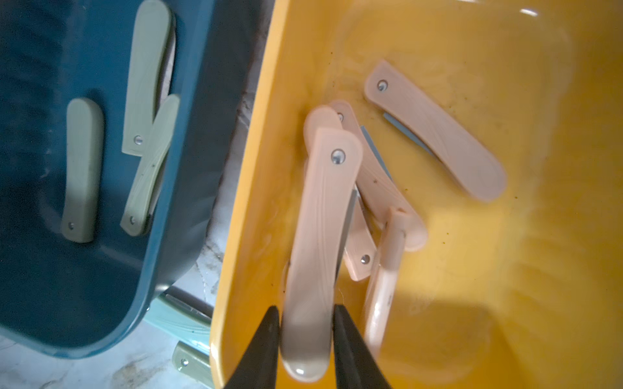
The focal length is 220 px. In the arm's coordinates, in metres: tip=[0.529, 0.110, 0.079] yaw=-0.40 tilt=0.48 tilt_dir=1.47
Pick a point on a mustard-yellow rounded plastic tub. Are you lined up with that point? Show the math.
Mustard-yellow rounded plastic tub: at (507, 313)
Spot straight below the gripper: (308, 317)
Error right in the picture ~ 0.109 m
Error up in the picture ~ -0.013 m
Picture right, in the arm's axes = (cos(yaw), sin(yaw)) = (cos(-0.40), sin(-0.40)) = (0.921, -0.389)
Picture up, in the arm's axes = (-sin(yaw), cos(yaw)) = (0.389, 0.921)
Move = error right * picture right + error up * picture up = 0.109 * (0.921, -0.389) + (-0.013) * (0.389, 0.921) = (0.095, -0.054) m
Target = tip + move = (0.529, 0.110) + (0.095, -0.054) = (0.624, 0.056) m
Length of the move = sqrt(0.095**2 + (-0.054)**2) = 0.109 m
Lined up (within 0.02 m)? 0.109 >= 0.02, so no
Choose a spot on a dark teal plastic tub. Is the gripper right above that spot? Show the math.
Dark teal plastic tub: at (79, 292)
Spot straight below the gripper: (308, 317)
Error right in the picture ~ -0.142 m
Error up in the picture ~ -0.007 m (measured in the arm's xy plane; from this camera angle, the point appears above the landing spot)
Picture right, in the arm's axes = (cos(yaw), sin(yaw)) = (cos(-0.40), sin(-0.40)) = (0.921, -0.389)
Picture up, in the arm's axes = (-sin(yaw), cos(yaw)) = (0.389, 0.921)
Move = error right * picture right + error up * picture up = -0.142 * (0.921, -0.389) + (-0.007) * (0.389, 0.921) = (-0.134, 0.049) m
Target = tip + move = (0.529, 0.110) + (-0.134, 0.049) = (0.395, 0.159) m
Length of the move = sqrt((-0.134)**2 + 0.049**2) = 0.143 m
Lined up (within 0.02 m)? 0.143 >= 0.02, so no
